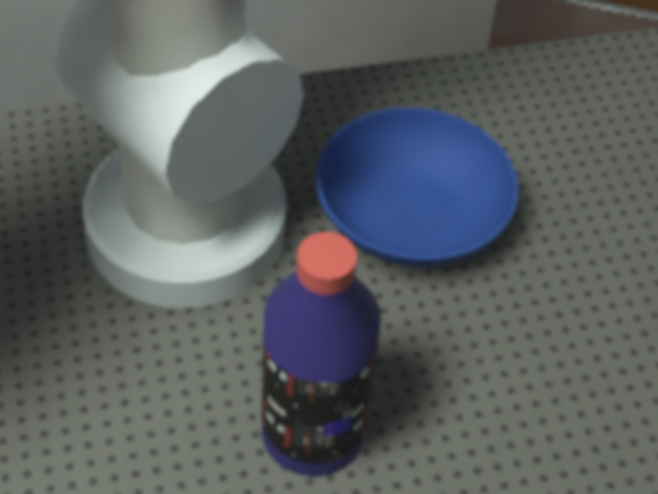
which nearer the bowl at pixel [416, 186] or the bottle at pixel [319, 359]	The bottle.
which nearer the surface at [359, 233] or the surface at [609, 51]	The surface at [359, 233].
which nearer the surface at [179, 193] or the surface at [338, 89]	The surface at [179, 193].
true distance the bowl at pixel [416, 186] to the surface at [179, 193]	8.8 in.
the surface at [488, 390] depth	32.6 in.
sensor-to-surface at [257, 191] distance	34.5 in.
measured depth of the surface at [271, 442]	30.6 in.
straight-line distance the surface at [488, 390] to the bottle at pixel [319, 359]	6.9 in.
